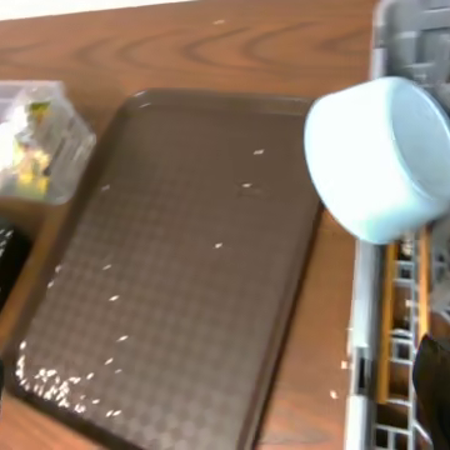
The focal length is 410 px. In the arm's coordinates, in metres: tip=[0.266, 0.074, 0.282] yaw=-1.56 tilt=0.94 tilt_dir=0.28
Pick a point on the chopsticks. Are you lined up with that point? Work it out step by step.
Chopsticks: pixel (388, 318)
Going straight down, the gripper lands at: (324, 410)
Error right in the picture: about 0.061 m
Error up in the picture: about 0.068 m
Picture right, in the arm's axes = (cos(yaw), sin(yaw)) = (cos(-1.56), sin(-1.56)) = (0.011, -1.000)
Picture up, in the arm's axes = (-sin(yaw), cos(yaw)) = (1.000, 0.011)
Move = error right * picture right + error up * picture up = 0.061 * (0.011, -1.000) + 0.068 * (1.000, 0.011) = (0.069, -0.060) m
Target = tip + move = (0.266, 0.074) + (0.069, -0.060) = (0.335, 0.014) m
Length of the move = sqrt(0.069^2 + (-0.060)^2) = 0.091 m
Lined up (within 0.02 m)? 0.091 >= 0.02, so no
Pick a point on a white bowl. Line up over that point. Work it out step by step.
White bowl: pixel (386, 158)
Going straight down, the gripper lands at: (324, 410)
Error right in the picture: about 0.065 m
Error up in the picture: about 0.133 m
Picture right, in the arm's axes = (cos(yaw), sin(yaw)) = (cos(-1.56), sin(-1.56)) = (0.011, -1.000)
Picture up, in the arm's axes = (-sin(yaw), cos(yaw)) = (1.000, 0.011)
Move = error right * picture right + error up * picture up = 0.065 * (0.011, -1.000) + 0.133 * (1.000, 0.011) = (0.134, -0.064) m
Target = tip + move = (0.266, 0.074) + (0.134, -0.064) = (0.400, 0.010) m
Length of the move = sqrt(0.134^2 + (-0.064)^2) = 0.148 m
Already lined up (within 0.02 m)? 0.148 >= 0.02, so no
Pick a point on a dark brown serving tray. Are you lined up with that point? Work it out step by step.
Dark brown serving tray: pixel (175, 238)
Going straight down, the gripper lands at: (324, 410)
Error right in the picture: about -0.142 m
Error up in the picture: about 0.176 m
Picture right, in the arm's axes = (cos(yaw), sin(yaw)) = (cos(-1.56), sin(-1.56)) = (0.011, -1.000)
Picture up, in the arm's axes = (-sin(yaw), cos(yaw)) = (1.000, 0.011)
Move = error right * picture right + error up * picture up = -0.142 * (0.011, -1.000) + 0.176 * (1.000, 0.011) = (0.174, 0.144) m
Target = tip + move = (0.266, 0.074) + (0.174, 0.144) = (0.440, 0.218) m
Length of the move = sqrt(0.174^2 + 0.144^2) = 0.226 m
Lined up (within 0.02 m)? 0.226 >= 0.02, so no
